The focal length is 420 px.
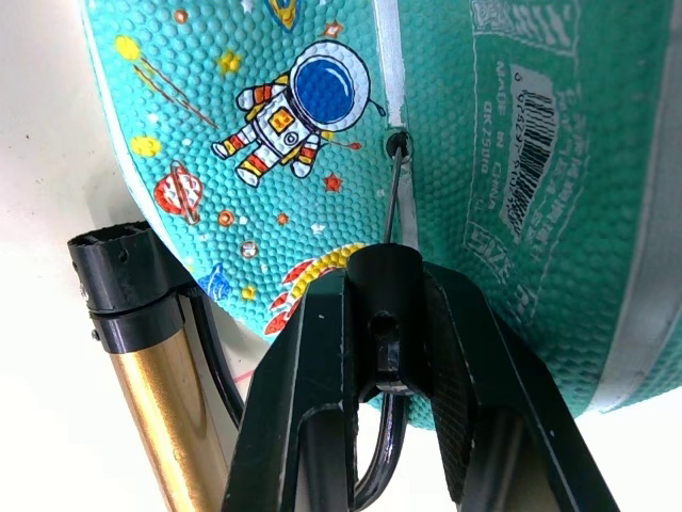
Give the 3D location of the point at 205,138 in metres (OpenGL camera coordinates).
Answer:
(-0.031, 0.026, -0.096)

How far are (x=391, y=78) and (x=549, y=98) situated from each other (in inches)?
1.78

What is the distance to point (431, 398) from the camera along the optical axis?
8.1 cm

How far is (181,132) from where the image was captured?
9.3 centimetres

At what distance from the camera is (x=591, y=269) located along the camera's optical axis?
6.5cm

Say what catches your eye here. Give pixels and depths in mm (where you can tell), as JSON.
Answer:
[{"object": "white barcode label", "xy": [528, 161], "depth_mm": 76}, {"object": "needle", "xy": [393, 194]}]

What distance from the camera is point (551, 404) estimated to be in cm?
6.2

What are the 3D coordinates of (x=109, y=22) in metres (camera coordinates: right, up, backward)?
(-0.043, 0.043, -0.077)

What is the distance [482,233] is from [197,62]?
71mm

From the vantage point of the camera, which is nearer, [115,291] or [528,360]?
[528,360]

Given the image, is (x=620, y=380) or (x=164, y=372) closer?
(x=620, y=380)

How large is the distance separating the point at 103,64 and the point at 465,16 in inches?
2.84

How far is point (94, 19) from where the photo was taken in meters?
0.076

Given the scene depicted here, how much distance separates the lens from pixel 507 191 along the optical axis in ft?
0.274

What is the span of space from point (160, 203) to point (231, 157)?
2.0cm

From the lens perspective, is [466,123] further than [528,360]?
Yes

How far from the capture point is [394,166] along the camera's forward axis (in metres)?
0.109

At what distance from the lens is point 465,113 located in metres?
0.093
